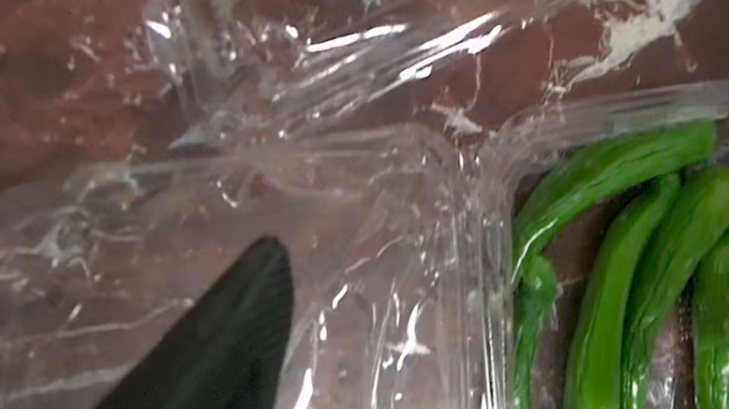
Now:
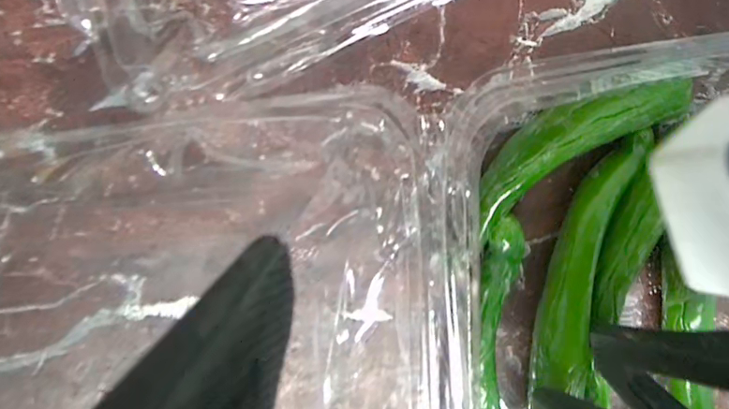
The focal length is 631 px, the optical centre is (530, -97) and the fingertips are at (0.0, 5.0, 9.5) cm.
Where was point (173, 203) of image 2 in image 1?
[238, 232]
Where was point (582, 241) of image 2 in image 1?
[611, 282]
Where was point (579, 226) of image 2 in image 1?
[609, 267]
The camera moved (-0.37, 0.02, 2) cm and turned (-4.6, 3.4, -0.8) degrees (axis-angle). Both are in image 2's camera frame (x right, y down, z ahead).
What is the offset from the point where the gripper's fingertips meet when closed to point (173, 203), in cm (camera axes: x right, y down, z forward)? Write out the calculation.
In image 1: (238, 232)
Lens distortion: small, but non-square pixels can throw off triangulation
Depth by eye ≈ 17.0 cm
Right of the camera ≈ -9.6 cm
Down from the camera ≈ 7.6 cm
From the fingertips = (right, down, depth) - fingertips = (-9.6, 7.6, 17.0) - (0.0, 5.0, 9.5) = (-9.6, 2.6, 7.5) cm
Between the fingers? no
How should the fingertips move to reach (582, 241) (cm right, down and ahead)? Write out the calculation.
In image 1: (611, 282)
Lens distortion: small, but non-square pixels can throw off triangulation
Depth by eye ≈ 21.4 cm
Right of the camera ≈ 1.7 cm
Down from the camera ≈ 10.8 cm
From the fingertips = (right, down, depth) - fingertips = (1.7, 10.8, 21.4) - (0.0, 5.0, 9.5) = (1.7, 5.8, 11.9) cm
Between the fingers? no
